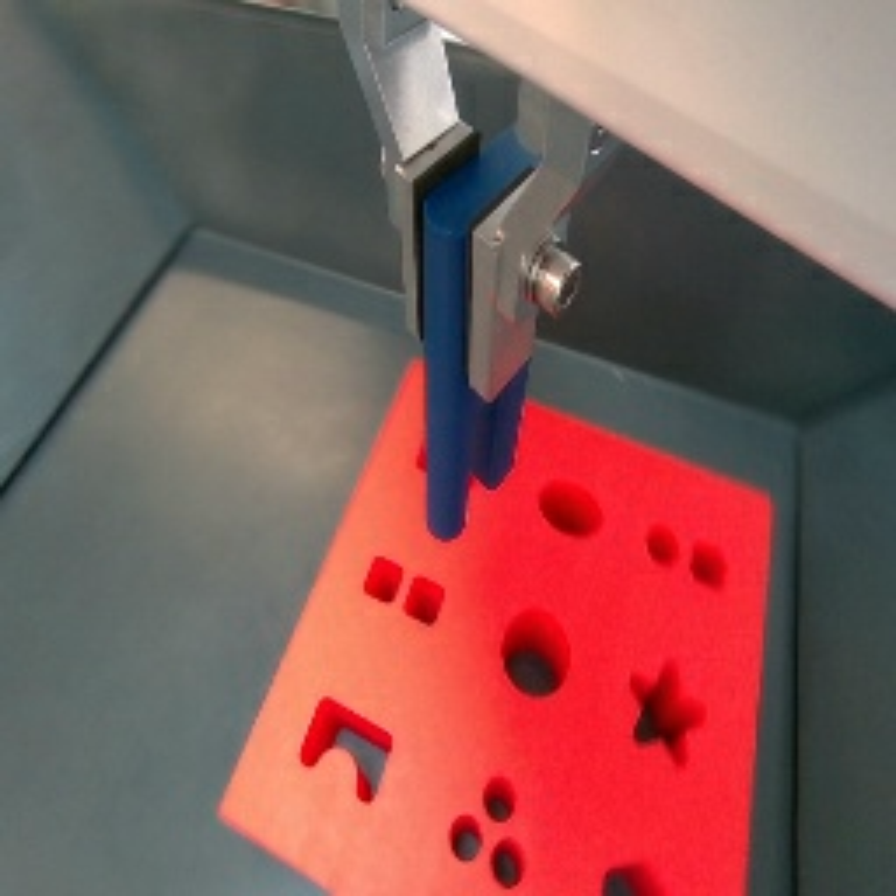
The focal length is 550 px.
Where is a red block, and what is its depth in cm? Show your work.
Location: (558, 694)
Endpoints: (309, 600), (749, 771)
Apparent size = √((749 − 309)² + (771 − 600)²) = 472 px
Real size ≈ 22.9 cm
Depth = focal length × real size ÷ apparent size = 550 × 22.9 ÷ 472 = 26.7 cm
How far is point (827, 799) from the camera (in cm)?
27.6
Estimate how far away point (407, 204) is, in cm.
12.2
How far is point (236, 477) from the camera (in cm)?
39.6
